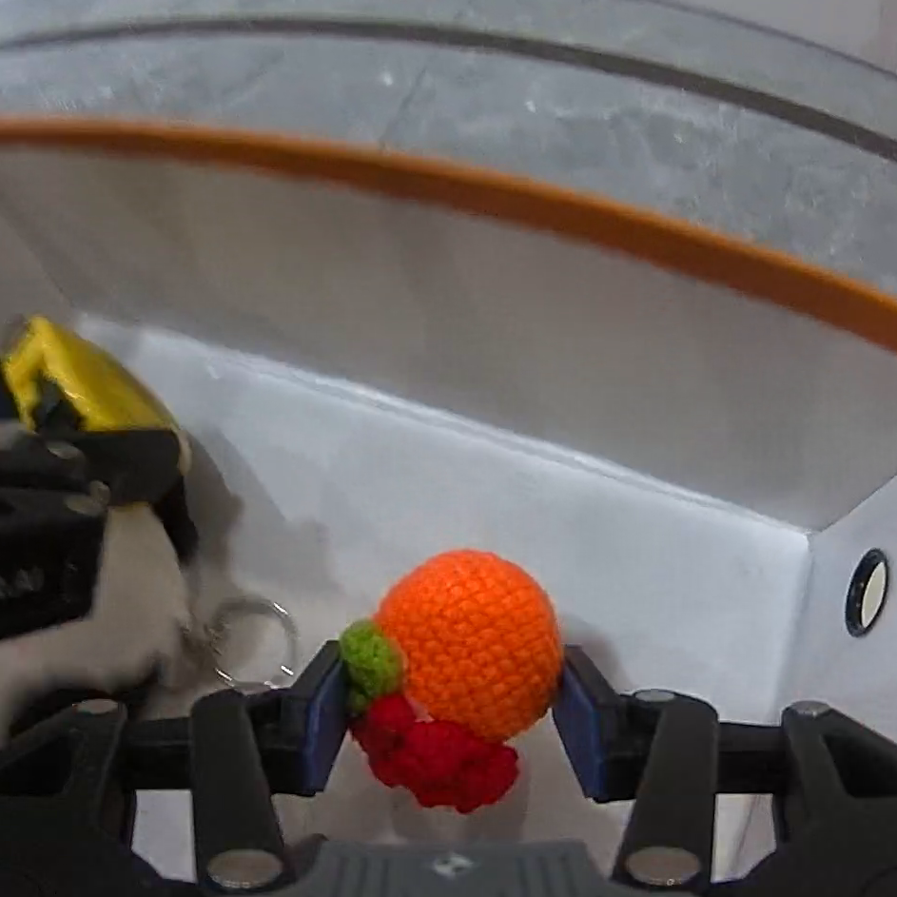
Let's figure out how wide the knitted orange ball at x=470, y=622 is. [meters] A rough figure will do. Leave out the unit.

0.03

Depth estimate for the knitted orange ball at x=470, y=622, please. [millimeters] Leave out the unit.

124

